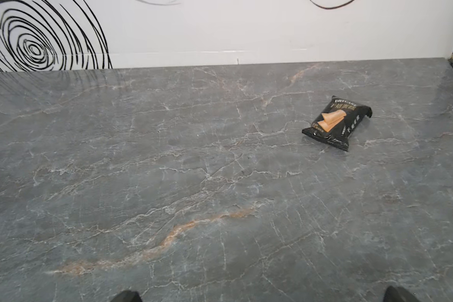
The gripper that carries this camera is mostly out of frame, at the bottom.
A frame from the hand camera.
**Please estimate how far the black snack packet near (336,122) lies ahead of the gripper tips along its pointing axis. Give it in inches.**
8.0 inches.

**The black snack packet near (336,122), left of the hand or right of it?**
Right.

